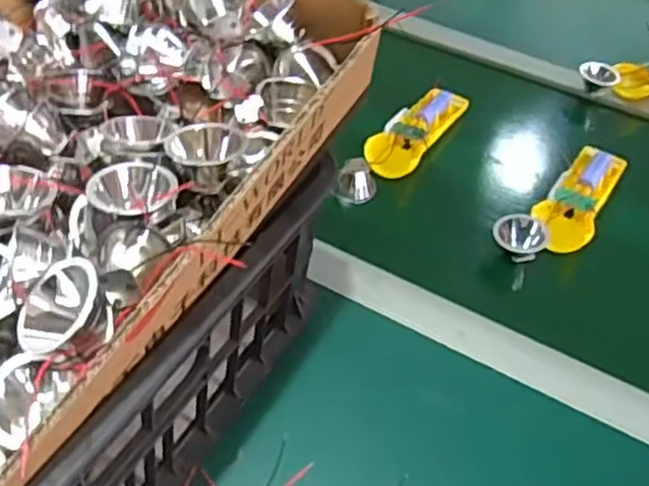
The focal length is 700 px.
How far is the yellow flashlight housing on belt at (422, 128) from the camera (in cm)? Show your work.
Edges: (453, 92), (373, 173)
Physical size: about 11.5 cm
Size in pixels = sqrt((453 - 373)^2 + (173 - 92)^2) = 114 px
Distance = focal length * physical size / size in pixels = 700 * 11.5 / 114 = 70.6 cm
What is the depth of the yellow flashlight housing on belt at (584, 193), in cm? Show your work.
Edges: (598, 148), (548, 251)
Physical size: about 10.6 cm
Size in pixels = sqrt((598 - 548)^2 + (251 - 148)^2) = 114 px
Distance = focal length * physical size / size in pixels = 700 * 10.6 / 114 = 65.1 cm
